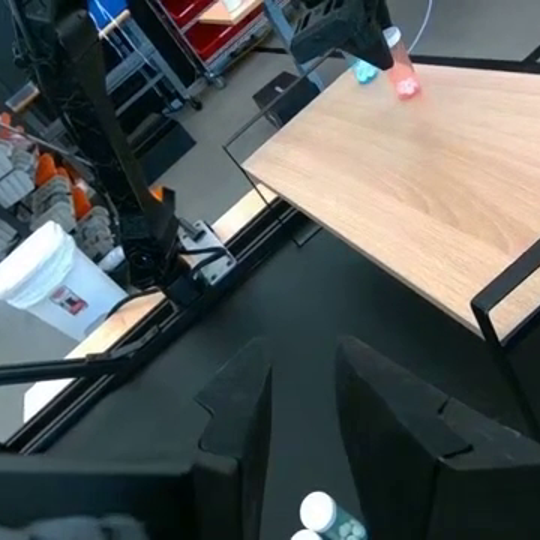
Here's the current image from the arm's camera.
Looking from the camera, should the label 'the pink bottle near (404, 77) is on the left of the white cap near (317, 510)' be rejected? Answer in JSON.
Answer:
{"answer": "yes"}
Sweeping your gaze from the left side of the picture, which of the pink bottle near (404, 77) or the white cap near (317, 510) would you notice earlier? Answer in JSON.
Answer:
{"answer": "the white cap"}
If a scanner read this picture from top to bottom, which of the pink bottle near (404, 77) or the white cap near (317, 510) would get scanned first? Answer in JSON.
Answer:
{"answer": "the pink bottle"}
